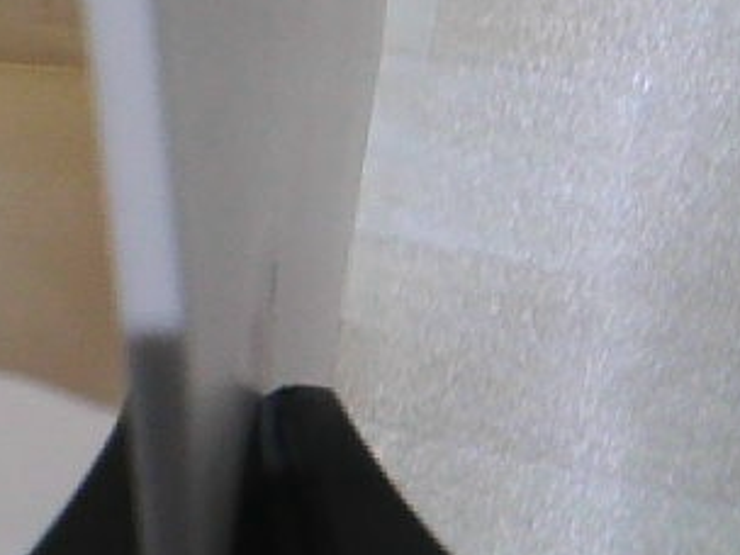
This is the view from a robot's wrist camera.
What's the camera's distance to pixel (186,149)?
8.2 cm
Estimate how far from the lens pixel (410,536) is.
9.3 cm
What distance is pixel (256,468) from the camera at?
10.9 cm
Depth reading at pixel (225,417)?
9.8 cm
